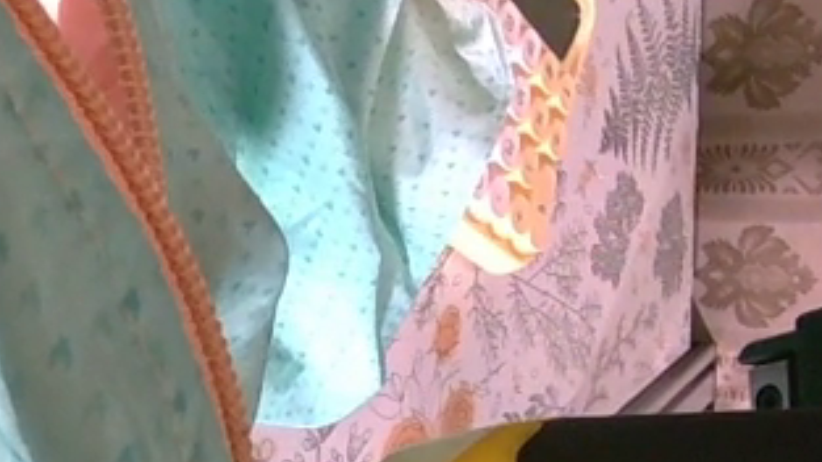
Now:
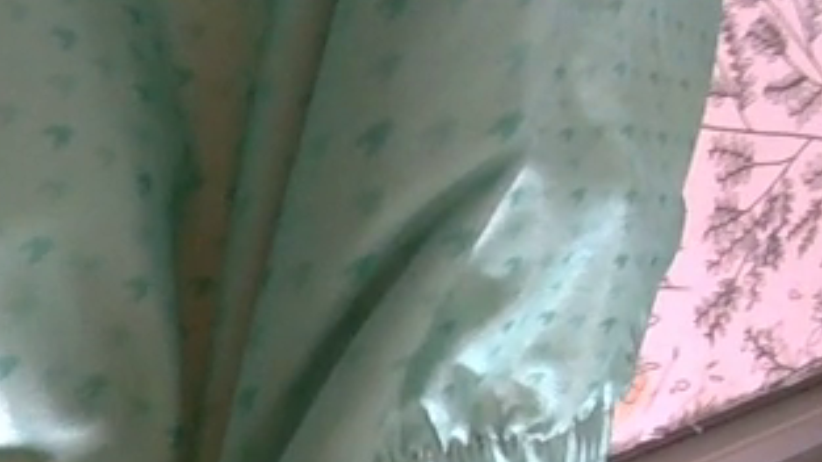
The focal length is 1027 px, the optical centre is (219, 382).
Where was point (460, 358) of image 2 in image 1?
out of view
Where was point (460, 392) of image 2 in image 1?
out of view
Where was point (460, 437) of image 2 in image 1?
out of view
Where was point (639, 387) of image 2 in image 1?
out of view
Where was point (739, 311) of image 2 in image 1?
out of view
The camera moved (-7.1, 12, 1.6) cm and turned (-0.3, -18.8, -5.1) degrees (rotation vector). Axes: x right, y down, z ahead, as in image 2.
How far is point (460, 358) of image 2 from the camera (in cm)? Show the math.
Match in image 1: out of view, so can't triangulate
Estimated depth ≈ 14.2 cm
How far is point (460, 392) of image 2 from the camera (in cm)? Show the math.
Match in image 1: out of view, so can't triangulate
Estimated depth ≈ 14.4 cm
